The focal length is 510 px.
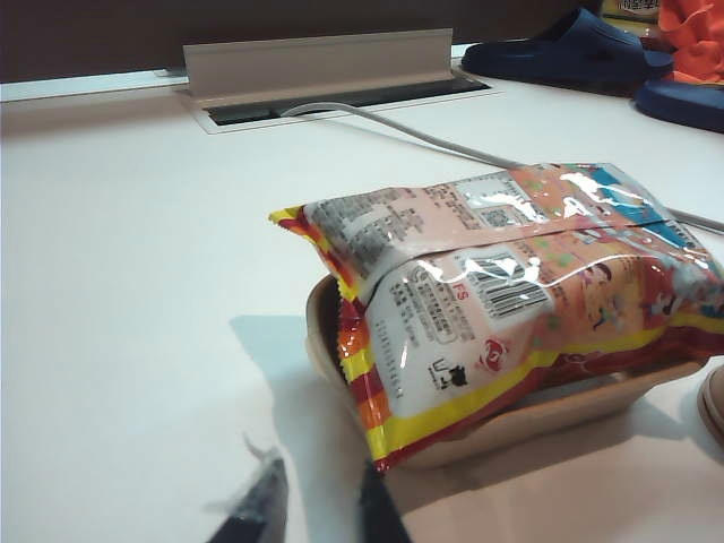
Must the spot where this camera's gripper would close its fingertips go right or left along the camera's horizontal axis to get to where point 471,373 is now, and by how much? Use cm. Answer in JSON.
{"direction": "right", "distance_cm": 4.2}

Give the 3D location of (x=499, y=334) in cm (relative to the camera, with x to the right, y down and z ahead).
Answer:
(4.4, 2.1, 17.6)

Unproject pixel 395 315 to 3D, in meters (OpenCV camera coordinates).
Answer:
(0.009, 0.015, 0.186)

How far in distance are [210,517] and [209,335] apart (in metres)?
0.105

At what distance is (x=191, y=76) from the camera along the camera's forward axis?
1.856ft

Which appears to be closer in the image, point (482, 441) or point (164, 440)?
point (482, 441)

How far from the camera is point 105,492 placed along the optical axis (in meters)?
0.212

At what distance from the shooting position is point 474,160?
19.79 inches

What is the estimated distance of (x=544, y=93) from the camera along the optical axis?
0.690 metres

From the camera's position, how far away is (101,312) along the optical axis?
0.295 meters

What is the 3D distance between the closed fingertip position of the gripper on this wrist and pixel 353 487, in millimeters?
137

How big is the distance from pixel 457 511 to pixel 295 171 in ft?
1.058

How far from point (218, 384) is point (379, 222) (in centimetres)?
12.1

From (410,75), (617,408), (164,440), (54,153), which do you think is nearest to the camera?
(164,440)

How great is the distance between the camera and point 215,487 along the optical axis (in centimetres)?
21.7

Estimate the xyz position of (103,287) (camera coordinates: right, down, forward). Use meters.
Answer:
(-0.162, 0.009, 0.313)

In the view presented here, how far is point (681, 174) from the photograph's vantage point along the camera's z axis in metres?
0.505

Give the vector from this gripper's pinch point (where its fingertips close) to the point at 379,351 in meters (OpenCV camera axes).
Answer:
(0.012, -0.010, 0.090)

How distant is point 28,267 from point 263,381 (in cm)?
18.0

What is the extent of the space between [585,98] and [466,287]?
23.60 inches

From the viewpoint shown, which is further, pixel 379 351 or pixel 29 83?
pixel 29 83

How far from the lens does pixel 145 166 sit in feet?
1.446

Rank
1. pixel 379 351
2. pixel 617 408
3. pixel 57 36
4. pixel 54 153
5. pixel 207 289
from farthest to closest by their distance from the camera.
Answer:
pixel 57 36
pixel 54 153
pixel 207 289
pixel 617 408
pixel 379 351

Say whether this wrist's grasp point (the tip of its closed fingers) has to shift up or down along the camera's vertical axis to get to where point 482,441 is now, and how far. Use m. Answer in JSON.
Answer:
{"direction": "down", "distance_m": 0.032}

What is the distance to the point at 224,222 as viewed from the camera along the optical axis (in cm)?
38.1

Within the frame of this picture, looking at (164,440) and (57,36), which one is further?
(57,36)

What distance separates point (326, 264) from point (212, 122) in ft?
1.201
